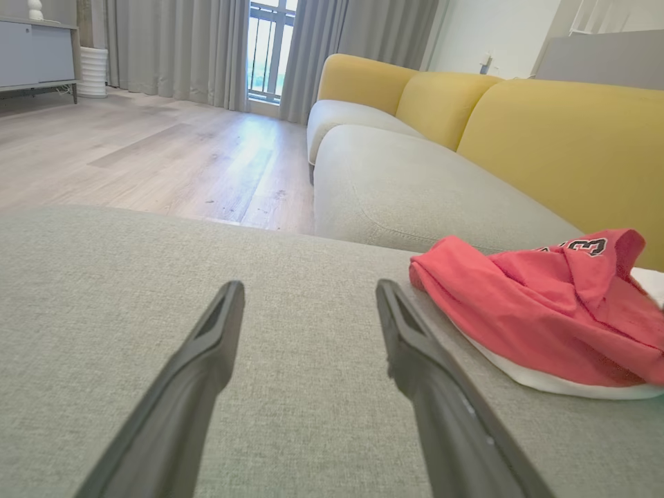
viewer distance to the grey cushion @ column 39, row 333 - 18.7 cm
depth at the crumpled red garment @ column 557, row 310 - 23.3 cm
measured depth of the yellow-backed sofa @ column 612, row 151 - 82.4 cm
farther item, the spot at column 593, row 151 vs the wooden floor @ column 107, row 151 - the wooden floor @ column 107, row 151
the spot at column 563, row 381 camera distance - 22.5 cm
